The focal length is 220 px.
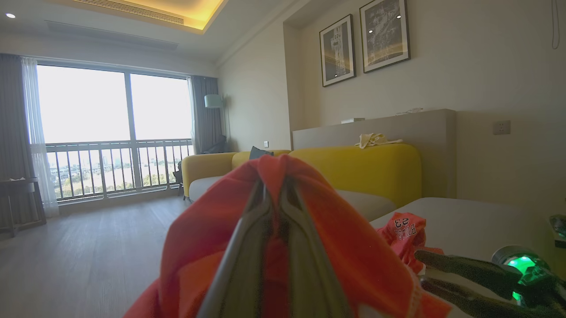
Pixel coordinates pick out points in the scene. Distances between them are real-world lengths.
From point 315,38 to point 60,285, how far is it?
2.823m

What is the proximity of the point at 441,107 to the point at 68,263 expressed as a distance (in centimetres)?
278.4

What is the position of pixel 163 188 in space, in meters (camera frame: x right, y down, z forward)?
(-1.736, 0.526, 3.165)

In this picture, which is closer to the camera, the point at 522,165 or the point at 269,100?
the point at 522,165

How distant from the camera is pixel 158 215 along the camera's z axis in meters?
2.326

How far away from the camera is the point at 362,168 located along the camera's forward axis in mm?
1406

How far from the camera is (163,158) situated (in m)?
3.250

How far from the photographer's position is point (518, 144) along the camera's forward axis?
1.205 meters

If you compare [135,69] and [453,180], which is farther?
[135,69]

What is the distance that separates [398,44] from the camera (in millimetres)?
1709

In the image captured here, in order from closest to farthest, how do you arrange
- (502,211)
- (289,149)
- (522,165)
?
(502,211)
(522,165)
(289,149)

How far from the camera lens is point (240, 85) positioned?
302.6 centimetres

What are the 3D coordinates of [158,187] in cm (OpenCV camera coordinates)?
(-181.2, 51.0, 318.2)

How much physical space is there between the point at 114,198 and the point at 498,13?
4.139 m

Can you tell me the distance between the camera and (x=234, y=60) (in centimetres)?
311.9

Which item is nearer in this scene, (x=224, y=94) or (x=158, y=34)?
(x=158, y=34)

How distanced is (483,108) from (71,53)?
13.163 ft

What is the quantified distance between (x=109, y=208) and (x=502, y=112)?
3994 millimetres

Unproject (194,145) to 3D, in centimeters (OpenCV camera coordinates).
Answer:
(-140.4, -11.6, 350.5)

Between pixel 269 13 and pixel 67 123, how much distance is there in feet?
9.157

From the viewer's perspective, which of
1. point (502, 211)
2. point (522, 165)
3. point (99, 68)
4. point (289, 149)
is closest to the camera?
point (502, 211)

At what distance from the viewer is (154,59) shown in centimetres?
296.4

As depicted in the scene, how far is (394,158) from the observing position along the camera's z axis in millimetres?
1257
